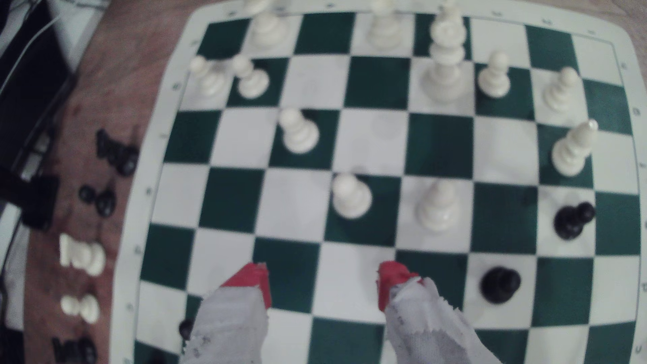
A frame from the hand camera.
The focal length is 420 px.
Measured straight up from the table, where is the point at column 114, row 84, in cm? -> 0.0 cm.
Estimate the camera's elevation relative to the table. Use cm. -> 20.6 cm.
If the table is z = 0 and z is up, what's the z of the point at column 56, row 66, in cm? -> 2.0 cm.
